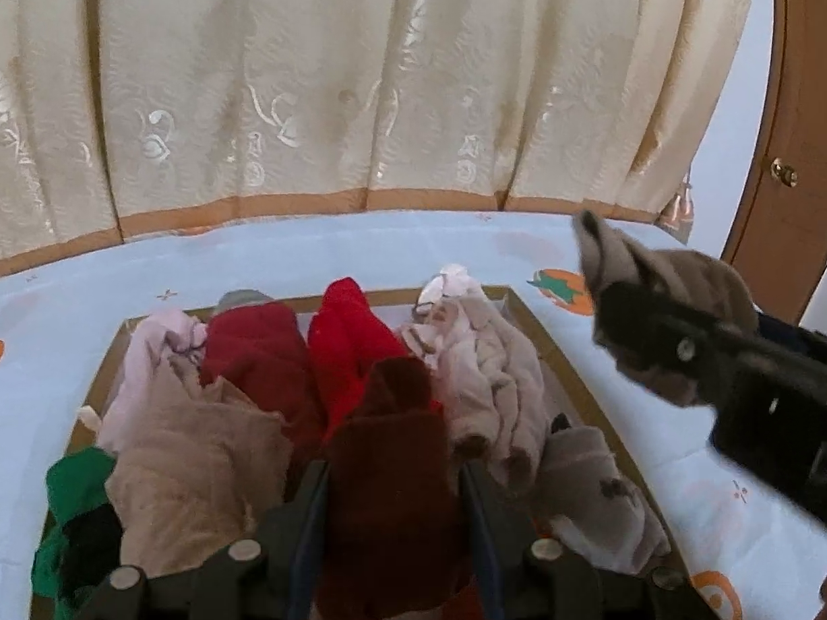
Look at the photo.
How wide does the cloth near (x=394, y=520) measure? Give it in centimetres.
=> Around 3.3 cm
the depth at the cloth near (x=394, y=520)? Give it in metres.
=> Around 0.098 m
